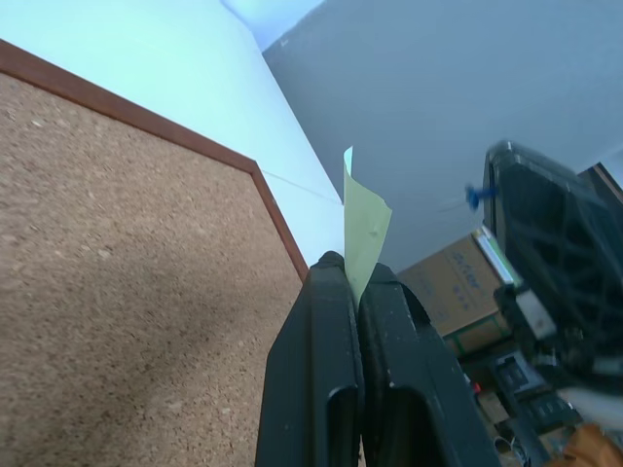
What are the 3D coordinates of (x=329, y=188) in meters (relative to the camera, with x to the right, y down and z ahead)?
(0.029, -0.076, 0.590)

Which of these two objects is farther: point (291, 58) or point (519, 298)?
point (291, 58)

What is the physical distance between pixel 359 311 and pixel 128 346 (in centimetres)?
9.7

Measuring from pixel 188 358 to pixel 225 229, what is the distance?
9.6 centimetres

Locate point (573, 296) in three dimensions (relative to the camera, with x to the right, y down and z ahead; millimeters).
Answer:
(77, 17, 111)

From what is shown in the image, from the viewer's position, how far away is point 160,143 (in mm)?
220

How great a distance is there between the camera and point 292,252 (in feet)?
0.988

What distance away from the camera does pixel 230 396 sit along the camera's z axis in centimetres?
16.1

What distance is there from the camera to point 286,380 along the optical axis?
0.060 metres

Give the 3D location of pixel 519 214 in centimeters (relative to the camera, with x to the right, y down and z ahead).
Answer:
(5.7, -0.6, 10.4)

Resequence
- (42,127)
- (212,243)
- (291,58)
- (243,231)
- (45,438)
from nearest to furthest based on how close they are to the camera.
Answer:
(45,438), (42,127), (212,243), (243,231), (291,58)

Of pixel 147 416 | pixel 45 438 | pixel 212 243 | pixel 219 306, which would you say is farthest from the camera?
pixel 212 243

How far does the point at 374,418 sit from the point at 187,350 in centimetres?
11.2

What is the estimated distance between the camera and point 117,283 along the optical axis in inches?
5.60

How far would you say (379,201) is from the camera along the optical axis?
89 millimetres

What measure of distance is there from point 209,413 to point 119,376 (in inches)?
1.60

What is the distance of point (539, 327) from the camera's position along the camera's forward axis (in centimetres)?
13.5

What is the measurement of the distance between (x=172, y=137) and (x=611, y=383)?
0.795 feet

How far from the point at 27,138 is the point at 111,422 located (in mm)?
108

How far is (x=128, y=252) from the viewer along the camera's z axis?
0.508ft

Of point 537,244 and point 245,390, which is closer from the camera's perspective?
point 537,244

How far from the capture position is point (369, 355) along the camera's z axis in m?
0.064

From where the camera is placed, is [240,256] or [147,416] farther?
[240,256]
